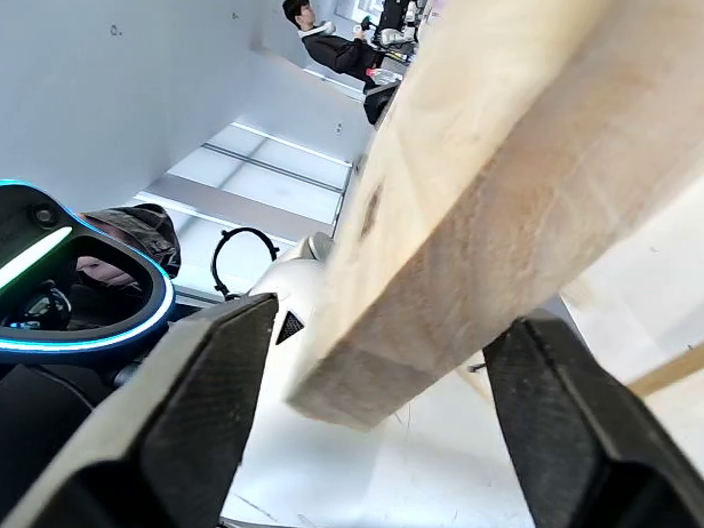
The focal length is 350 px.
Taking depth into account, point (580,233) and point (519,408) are 3.6 cm apart.
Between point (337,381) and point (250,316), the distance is 2.9 cm.
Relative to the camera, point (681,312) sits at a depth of 25.1 cm.
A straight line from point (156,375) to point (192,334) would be 1.1 cm long.
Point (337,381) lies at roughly 9.1 cm from the camera.
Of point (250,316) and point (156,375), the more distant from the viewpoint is point (250,316).
